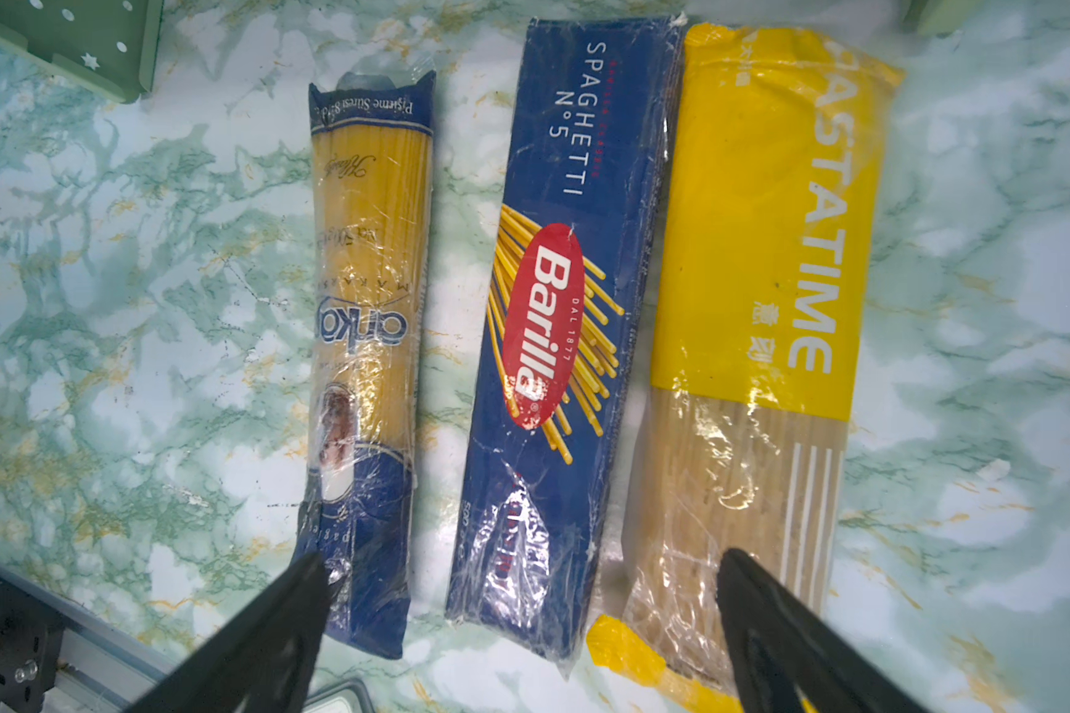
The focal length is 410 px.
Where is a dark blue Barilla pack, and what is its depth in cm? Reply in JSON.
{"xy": [600, 73], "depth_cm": 18.5}
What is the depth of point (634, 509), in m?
0.183
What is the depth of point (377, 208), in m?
0.219
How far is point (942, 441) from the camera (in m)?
0.170
